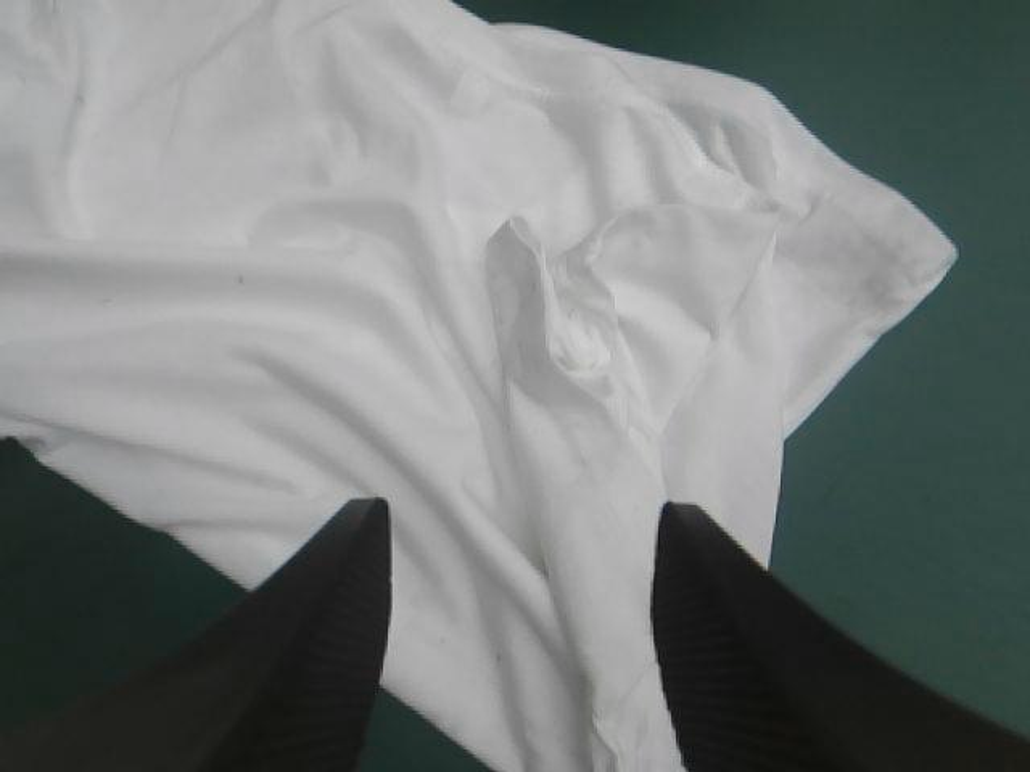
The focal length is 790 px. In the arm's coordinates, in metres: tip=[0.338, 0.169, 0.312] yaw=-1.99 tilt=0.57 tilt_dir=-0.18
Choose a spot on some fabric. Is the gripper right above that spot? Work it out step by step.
Fabric: pixel (527, 285)
Spot straight below the gripper: (589, 524)
Error right in the picture ≈ -0.026 m
Error up in the picture ≈ 0.100 m
Picture right, in the arm's axes = (cos(yaw), sin(yaw)) = (cos(-1.99), sin(-1.99)) = (-0.407, -0.913)
Picture up, in the arm's axes = (-sin(yaw), cos(yaw)) = (0.913, -0.407)
Move = error right × picture right + error up × picture up = -0.026 × (-0.407, -0.913) + 0.100 × (0.913, -0.407) = (0.102, -0.017) m
Target = tip + move = (0.338, 0.169) + (0.102, -0.017) = (0.440, 0.152) m
Length of the move = √(0.102² + (-0.017)²) = 0.103 m
Lined up (within 0.02 m)? 0.103 ≥ 0.02, so no
